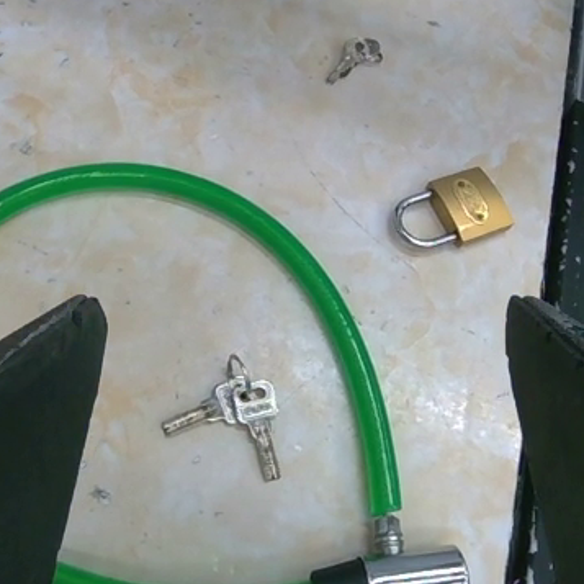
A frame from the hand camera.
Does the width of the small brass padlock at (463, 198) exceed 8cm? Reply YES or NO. NO
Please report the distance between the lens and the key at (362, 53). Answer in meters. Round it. 0.41m
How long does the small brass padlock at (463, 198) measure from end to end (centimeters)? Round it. 6cm
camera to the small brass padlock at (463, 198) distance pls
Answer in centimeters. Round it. 36cm
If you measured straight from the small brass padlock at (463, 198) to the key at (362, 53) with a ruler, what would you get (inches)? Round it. 4in
